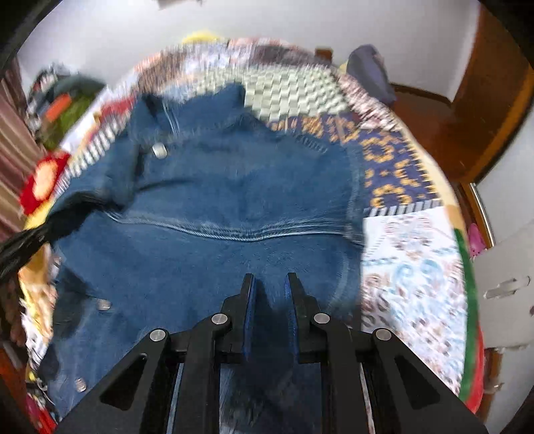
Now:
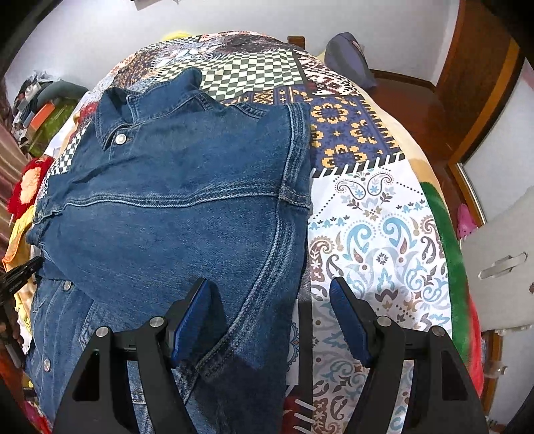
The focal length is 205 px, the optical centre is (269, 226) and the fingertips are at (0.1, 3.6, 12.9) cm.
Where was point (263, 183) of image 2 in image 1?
[332, 222]
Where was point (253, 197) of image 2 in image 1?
[324, 234]
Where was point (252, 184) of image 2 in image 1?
[322, 222]
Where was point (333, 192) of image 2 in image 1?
[382, 233]
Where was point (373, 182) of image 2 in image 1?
[416, 226]
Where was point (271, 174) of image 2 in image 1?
[338, 214]
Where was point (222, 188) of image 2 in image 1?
[293, 225]
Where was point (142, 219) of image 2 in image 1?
[198, 248]
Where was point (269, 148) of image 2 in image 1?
[334, 188]
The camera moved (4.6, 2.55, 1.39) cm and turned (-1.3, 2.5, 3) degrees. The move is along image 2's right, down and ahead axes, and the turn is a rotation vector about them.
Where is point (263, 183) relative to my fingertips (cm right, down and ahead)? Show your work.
Same point in image 1: (332, 222)
Lens distortion: small
Corrected for the turn = (332, 222) rotated by (1.3, -2.5, -3) degrees = (322, 214)
Parallax in x = 322 - 263 = 59 px
Pixels from centre = 322 - 269 = 53 px
Depth = (focal length * move right - pixels from centre * move ahead) / parallax = (205 * 4.6 - 53 * 1.39) / 59 = (943 - 73.67) / 59 = 869.33 / 59 = 14.7 cm
Right of the camera = (x - centre x) * depth / focal length = (263 - 269) * 14.7 / 205 = -0.4 cm
Down from the camera = (y - centre y) * depth / focal length = (183 - 226) * 14.7 / 205 = -3.1 cm
Offset = (right, down, depth) - fingertips = (-0.4, -3.1, 14.7) - (0.1, 3.6, 12.9) = (-0.5, -6.7, 1.8) cm
Would the fingertips close on that exact spot? no
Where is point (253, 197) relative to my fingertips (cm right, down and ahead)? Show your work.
Same point in image 1: (324, 234)
Lens distortion: small
Corrected for the turn = (324, 234) rotated by (1.3, -2.5, -3) degrees = (315, 227)
Parallax in x = 315 - 253 = 62 px
Pixels from centre = 315 - 269 = 46 px
Depth = (focal length * move right - pixels from centre * move ahead) / parallax = (205 * 4.6 - 46 * 1.39) / 62 = (943 - 63.94) / 62 = 879.06 / 62 = 14.2 cm
Right of the camera = (x - centre x) * depth / focal length = (253 - 269) * 14.2 / 205 = -1.1 cm
Down from the camera = (y - centre y) * depth / focal length = (197 - 226) * 14.2 / 205 = -2.0 cm
Offset = (right, down, depth) - fingertips = (-1.1, -2.0, 14.2) - (0.1, 3.6, 12.9) = (-1.2, -5.6, 1.3) cm
Would the fingertips close on that exact spot? no
